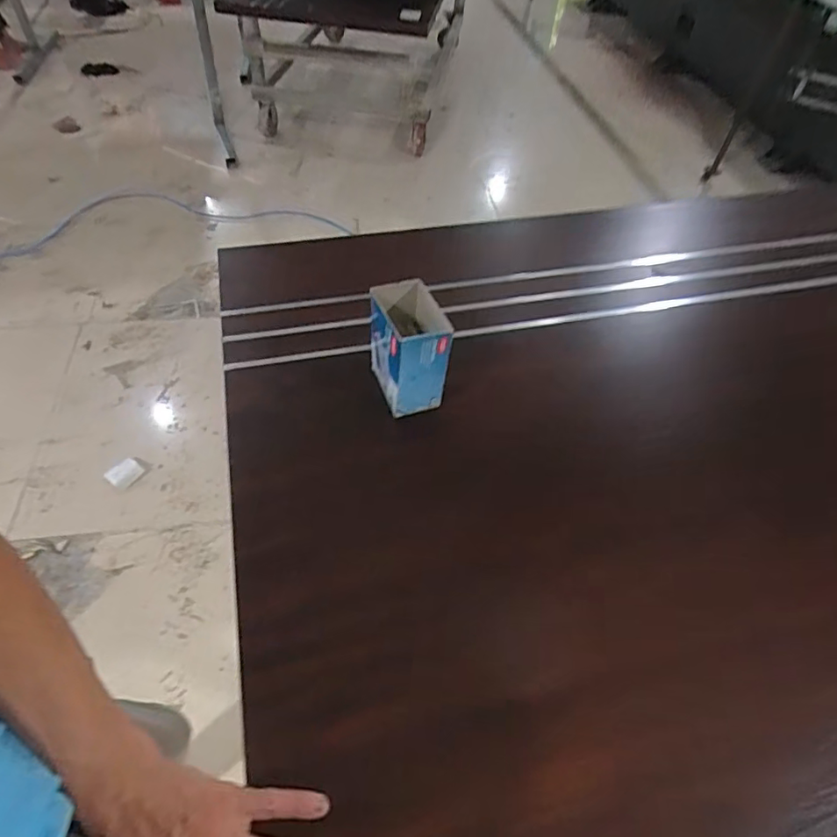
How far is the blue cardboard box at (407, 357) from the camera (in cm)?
60.2
